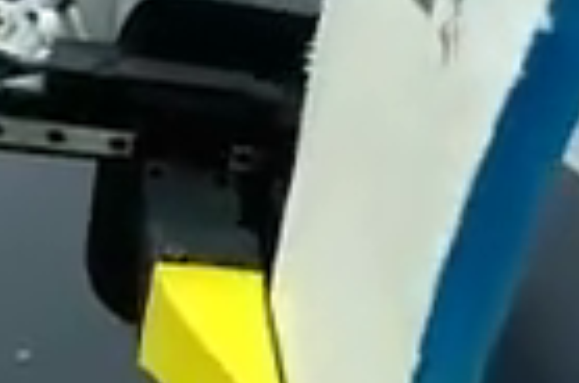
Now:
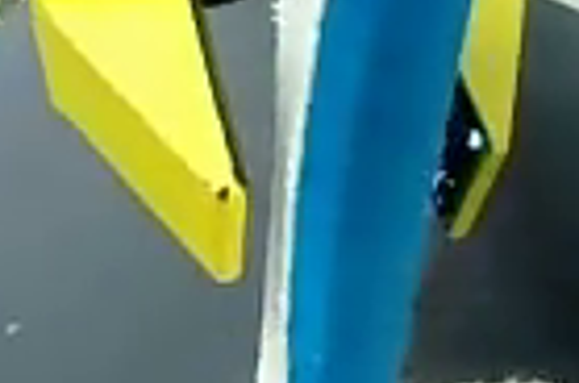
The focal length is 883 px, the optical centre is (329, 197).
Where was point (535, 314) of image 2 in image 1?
out of view
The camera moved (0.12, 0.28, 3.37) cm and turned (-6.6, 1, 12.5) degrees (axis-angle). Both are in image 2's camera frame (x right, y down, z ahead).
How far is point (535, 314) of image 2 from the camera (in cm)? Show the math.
Same point in image 1: out of view, so can't triangulate
Depth by eye: about 24.0 cm
